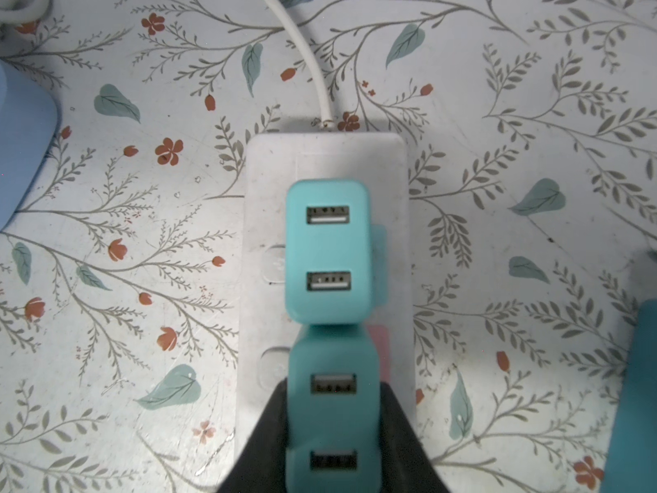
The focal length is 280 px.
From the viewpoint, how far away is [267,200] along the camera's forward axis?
13.0cm

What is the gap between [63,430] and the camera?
15.2cm

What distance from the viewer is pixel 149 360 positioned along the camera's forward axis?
154 millimetres

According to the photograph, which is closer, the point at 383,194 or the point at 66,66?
the point at 383,194

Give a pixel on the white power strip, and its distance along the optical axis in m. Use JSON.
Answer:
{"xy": [262, 205], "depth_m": 0.129}

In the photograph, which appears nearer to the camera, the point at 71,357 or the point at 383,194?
the point at 383,194

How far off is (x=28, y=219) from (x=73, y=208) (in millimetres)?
27

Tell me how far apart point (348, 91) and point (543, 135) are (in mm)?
118

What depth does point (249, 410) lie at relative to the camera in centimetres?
12.1

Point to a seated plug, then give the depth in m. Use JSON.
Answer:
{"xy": [326, 252], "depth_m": 0.080}

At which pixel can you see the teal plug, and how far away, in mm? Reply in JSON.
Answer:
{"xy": [333, 426], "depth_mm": 75}

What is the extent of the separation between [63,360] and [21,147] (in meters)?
0.111

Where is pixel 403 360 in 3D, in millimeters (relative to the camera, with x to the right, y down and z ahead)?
(32, 46, 120)

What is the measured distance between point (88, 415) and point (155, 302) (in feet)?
0.210

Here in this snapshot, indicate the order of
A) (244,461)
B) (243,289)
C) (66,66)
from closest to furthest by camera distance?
(244,461) < (243,289) < (66,66)

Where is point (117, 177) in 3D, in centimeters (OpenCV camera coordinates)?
(-12.4, -3.9, 16.5)

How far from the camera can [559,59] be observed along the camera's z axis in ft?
0.533

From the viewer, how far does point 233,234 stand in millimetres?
159

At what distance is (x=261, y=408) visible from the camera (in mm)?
120

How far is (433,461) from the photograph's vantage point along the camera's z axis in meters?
0.063
